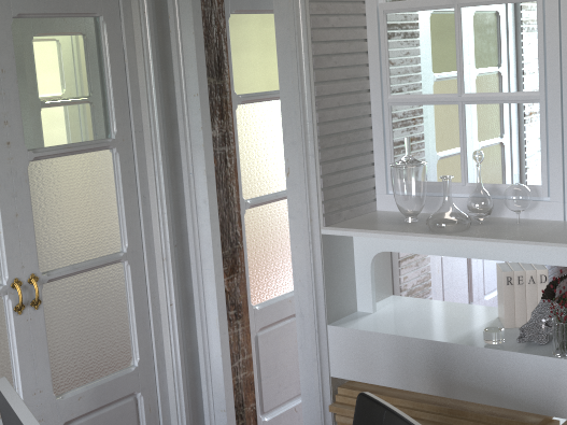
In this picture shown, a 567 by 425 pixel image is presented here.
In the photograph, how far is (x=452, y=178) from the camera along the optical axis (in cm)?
302

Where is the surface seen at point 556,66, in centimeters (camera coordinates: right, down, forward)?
(87, -47, 298)

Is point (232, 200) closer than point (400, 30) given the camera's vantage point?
No

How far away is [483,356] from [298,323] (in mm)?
728

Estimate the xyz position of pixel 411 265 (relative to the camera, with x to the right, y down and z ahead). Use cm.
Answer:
(67, 28, 497)

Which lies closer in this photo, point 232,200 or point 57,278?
point 57,278

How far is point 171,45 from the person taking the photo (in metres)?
3.53

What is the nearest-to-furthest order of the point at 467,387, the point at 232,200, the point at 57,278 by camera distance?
the point at 467,387
the point at 57,278
the point at 232,200

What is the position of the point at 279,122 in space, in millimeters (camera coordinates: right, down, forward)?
(-17, -395, 4169)

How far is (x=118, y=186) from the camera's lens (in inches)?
137

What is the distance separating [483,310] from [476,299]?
2.37 metres

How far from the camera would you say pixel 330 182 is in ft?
10.8

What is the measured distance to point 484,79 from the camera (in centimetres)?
318

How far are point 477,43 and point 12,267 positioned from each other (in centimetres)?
169

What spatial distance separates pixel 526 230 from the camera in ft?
9.67

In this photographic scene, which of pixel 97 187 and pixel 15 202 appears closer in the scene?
pixel 15 202

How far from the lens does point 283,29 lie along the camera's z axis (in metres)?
3.22

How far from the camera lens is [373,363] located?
3234 millimetres

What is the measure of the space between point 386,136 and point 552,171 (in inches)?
25.4

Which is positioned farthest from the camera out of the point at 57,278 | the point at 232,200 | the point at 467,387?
the point at 232,200

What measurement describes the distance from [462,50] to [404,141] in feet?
1.34

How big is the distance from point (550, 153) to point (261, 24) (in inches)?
59.5

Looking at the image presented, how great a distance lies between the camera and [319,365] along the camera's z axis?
3359 millimetres
